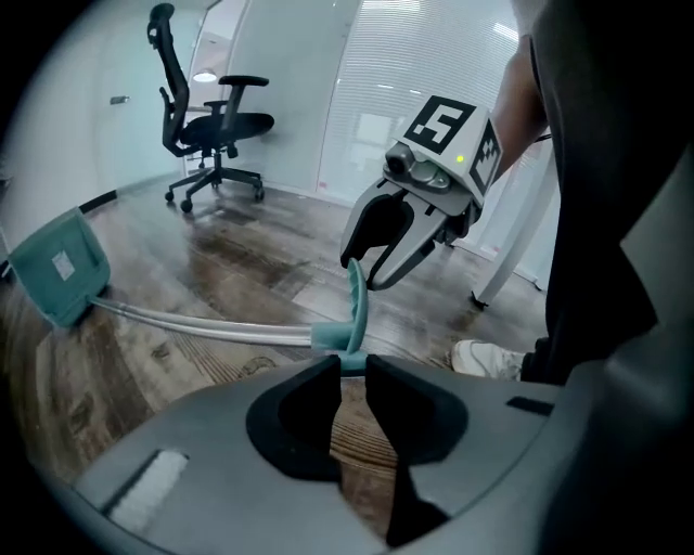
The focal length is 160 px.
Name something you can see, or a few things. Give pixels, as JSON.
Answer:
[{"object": "teal handle", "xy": [355, 309]}]

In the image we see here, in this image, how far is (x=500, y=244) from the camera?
813 millimetres

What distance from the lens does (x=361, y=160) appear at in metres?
0.870

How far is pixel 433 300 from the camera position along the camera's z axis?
428mm

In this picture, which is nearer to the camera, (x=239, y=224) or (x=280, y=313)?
(x=280, y=313)

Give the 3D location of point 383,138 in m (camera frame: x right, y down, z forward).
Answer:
(0.200, -0.791, 0.768)

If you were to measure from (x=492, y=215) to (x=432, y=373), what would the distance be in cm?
114.1

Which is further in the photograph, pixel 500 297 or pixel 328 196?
pixel 328 196

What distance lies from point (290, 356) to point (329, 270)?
24.9 centimetres

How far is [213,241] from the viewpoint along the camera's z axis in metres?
0.441

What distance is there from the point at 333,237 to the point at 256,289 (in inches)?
13.92

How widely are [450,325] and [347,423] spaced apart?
0.324m

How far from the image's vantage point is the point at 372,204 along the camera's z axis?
0.175 m

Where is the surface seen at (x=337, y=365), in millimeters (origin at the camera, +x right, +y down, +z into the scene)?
(-7, 58, 97)

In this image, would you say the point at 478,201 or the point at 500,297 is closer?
the point at 478,201

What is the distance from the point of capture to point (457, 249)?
0.837 metres

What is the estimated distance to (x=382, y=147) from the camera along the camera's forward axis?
0.800 m

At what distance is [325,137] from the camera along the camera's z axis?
2.786 feet
